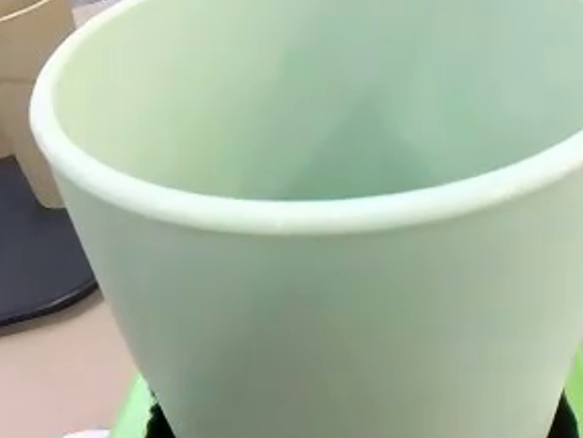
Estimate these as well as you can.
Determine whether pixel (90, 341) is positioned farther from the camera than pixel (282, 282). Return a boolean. true
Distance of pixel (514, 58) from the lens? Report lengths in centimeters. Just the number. 11
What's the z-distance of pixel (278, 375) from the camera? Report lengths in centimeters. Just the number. 8
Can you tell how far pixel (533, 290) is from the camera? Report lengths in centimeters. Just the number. 8
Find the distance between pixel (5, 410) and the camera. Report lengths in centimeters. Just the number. 39
